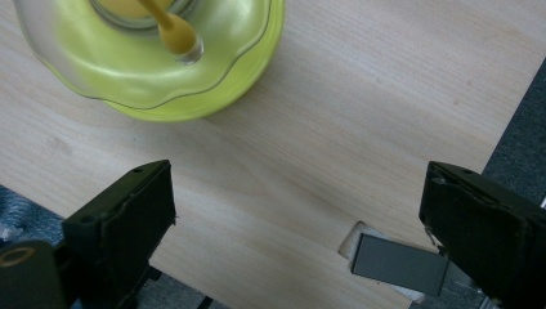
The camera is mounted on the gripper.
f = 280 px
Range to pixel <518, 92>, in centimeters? 13.5 cm from the camera.
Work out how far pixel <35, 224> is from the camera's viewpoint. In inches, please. I'd estimate 6.9 in.
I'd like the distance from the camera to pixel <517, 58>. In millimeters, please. Around 135 mm.
